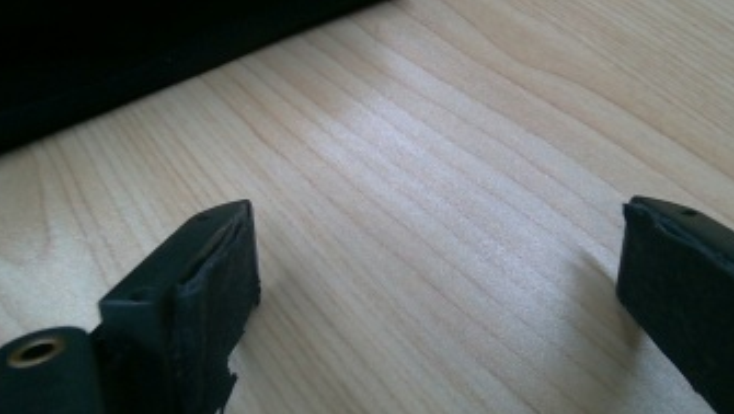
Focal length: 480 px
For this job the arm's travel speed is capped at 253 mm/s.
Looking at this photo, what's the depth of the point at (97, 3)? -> About 12.2 centimetres.
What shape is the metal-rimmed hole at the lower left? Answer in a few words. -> Round, like a ring
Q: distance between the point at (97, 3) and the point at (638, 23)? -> About 15.2 centimetres.
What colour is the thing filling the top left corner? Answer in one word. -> Black
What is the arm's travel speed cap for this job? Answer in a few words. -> 253 mm/s
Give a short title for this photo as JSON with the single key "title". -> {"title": "Open gripper over a bare wood-grain surface"}
